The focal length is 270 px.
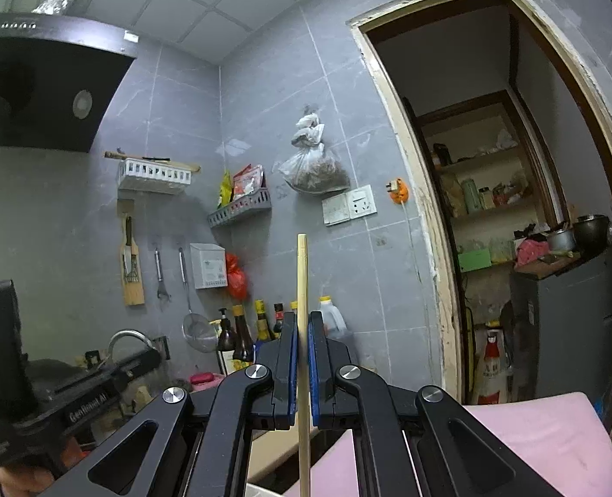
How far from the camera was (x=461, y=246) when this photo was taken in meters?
1.73

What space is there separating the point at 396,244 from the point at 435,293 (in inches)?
6.95

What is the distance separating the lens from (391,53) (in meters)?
1.38

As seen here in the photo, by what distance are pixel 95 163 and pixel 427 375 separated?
1.23 m

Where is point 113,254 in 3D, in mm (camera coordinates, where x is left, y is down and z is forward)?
(597, 17, 670)

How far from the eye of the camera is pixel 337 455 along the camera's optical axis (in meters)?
0.35

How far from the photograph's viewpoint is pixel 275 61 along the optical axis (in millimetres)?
964

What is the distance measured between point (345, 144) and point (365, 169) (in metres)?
0.11

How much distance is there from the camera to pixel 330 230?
0.83 meters

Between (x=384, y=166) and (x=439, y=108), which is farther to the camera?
(x=439, y=108)

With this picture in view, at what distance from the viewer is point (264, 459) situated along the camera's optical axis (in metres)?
0.36

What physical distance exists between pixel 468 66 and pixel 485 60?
15.8 centimetres

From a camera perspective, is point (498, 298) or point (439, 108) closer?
point (498, 298)

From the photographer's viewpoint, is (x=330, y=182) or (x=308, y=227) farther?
(x=308, y=227)

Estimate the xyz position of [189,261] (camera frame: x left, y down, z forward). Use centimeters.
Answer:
(41.9, 4.7, 90.1)

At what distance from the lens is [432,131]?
1795 mm

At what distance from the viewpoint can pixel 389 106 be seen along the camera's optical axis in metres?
0.71
